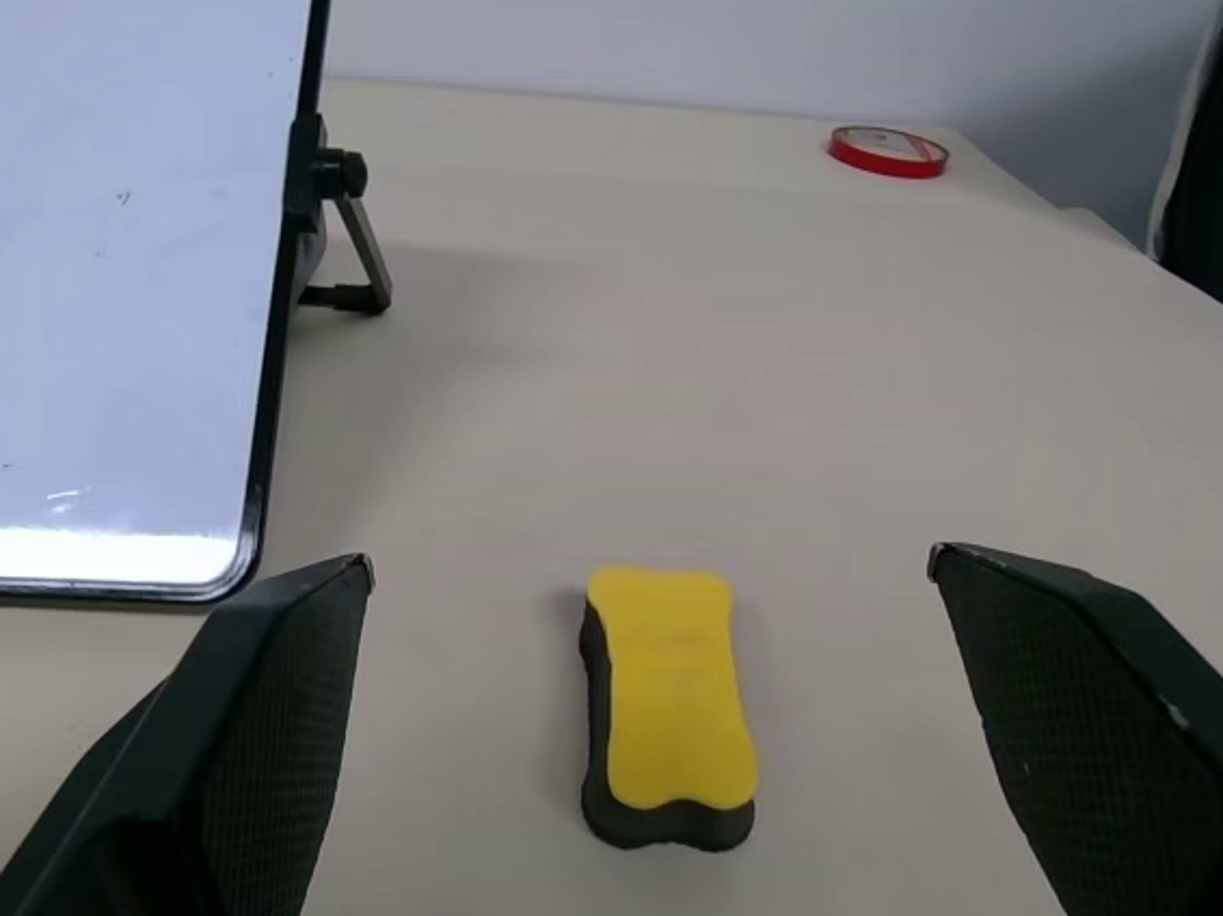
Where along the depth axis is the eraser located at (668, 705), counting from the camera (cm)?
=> It's 19 cm away.
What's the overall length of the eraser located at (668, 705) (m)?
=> 0.07 m end to end.
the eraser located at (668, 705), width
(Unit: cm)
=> 3 cm wide.
